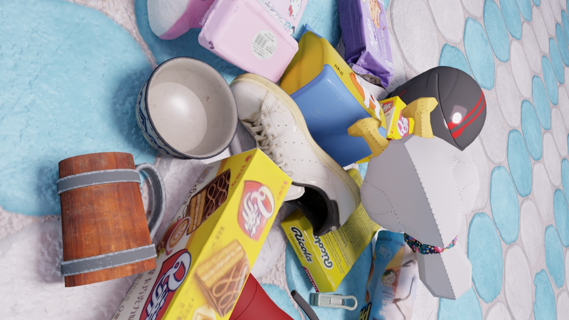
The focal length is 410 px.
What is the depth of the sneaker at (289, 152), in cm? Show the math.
Edge pixels: (235, 78), (344, 224)
True span across the view ≈ 23.7 cm
Apparent span = √((344 − 235)² + (224 − 78)²) = 182 px
Depth = focal length × true span ÷ apparent span = 410 × 23.7 ÷ 182 = 53.4 cm
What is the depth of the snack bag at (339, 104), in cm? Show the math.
Edge pixels: (299, 39), (385, 136)
True span across the view ≈ 20.7 cm
Apparent span = √((385 − 299)² + (136 − 39)²) = 130 px
Depth = focal length × true span ÷ apparent span = 410 × 20.7 ÷ 130 = 65.3 cm
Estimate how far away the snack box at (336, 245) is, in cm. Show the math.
Edge pixels: (294, 211), (336, 290)
True span across the view ≈ 13.9 cm
Apparent span = √((336 − 294)² + (290 − 211)²) = 89 px
Depth = focal length × true span ÷ apparent span = 410 × 13.9 ÷ 89 = 64.0 cm
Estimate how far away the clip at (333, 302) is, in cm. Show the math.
Edge pixels: (310, 299), (357, 303)
True span across the view ≈ 7.2 cm
Apparent span = √((357 − 310)² + (303 − 299)²) = 47 px
Depth = focal length × true span ÷ apparent span = 410 × 7.2 ÷ 47 = 62.8 cm
